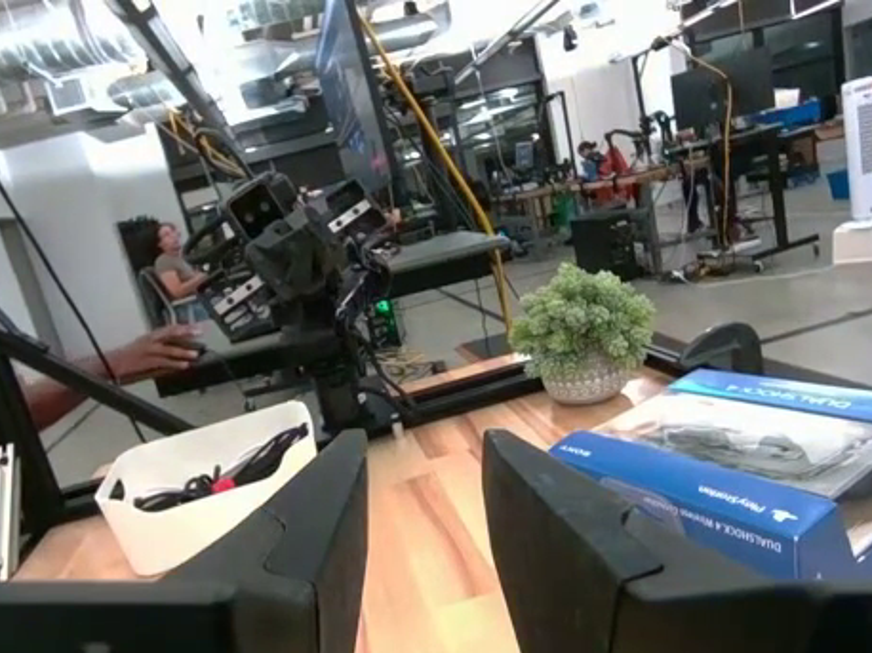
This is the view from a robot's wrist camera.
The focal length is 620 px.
Q: For the small potted plant, the stationary target, which direction must the shallow white plastic bin near (160, 535) be moved horizontally in the image?
1: left 2: right
A: 2
Q: Is the small potted plant narrow enough for gripper fingers that max out at 6 cm?
1: Yes 2: No
A: 2
Q: Direction in the image for moving the shallow white plastic bin near (160, 535) to the small potted plant? Select up or down.
1: down 2: up
A: 2
